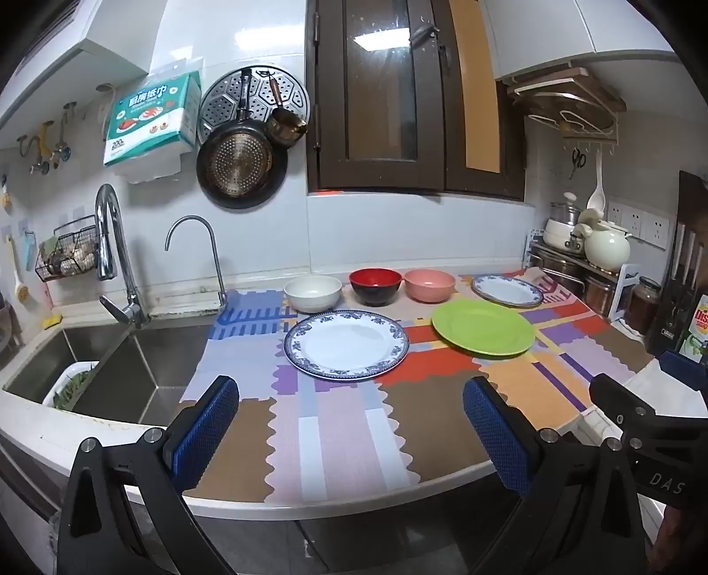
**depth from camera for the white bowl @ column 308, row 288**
The white bowl @ column 308, row 288 sits about 63.7 centimetres away.

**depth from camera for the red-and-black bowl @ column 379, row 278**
The red-and-black bowl @ column 379, row 278 sits about 65.6 centimetres away.

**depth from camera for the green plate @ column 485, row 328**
The green plate @ column 485, row 328 sits about 50.4 centimetres away.

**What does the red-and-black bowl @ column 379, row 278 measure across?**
Something like 10.0 centimetres.

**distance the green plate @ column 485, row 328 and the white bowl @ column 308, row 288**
It's about 40.6 centimetres.

